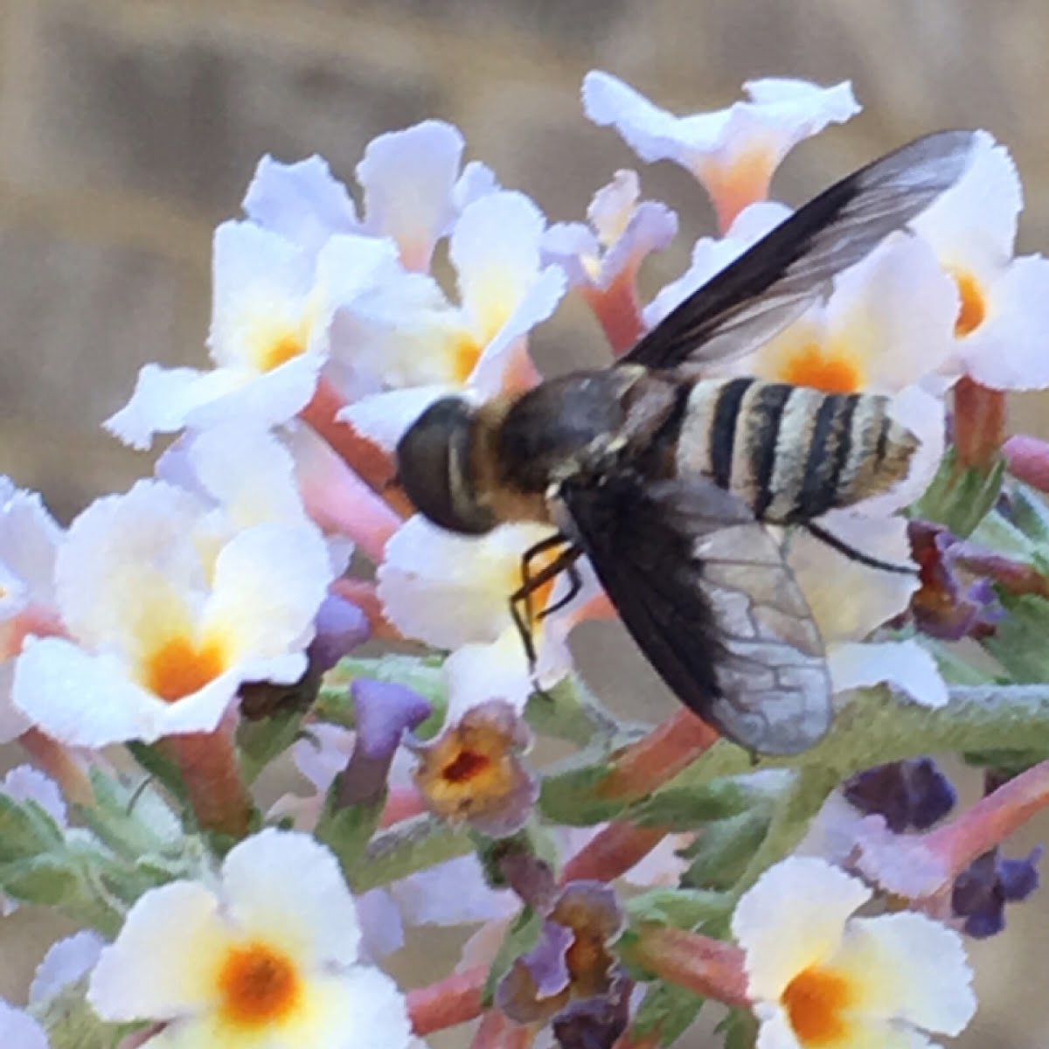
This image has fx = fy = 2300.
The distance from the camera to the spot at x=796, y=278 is 6.0 centimetres.
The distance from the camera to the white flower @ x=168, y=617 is 5.4 centimetres.
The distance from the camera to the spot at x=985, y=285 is 5.9 centimetres.
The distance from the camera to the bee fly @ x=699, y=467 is 6.0 centimetres.
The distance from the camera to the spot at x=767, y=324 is 6.1 centimetres.
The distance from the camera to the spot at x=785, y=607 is 5.3 centimetres.
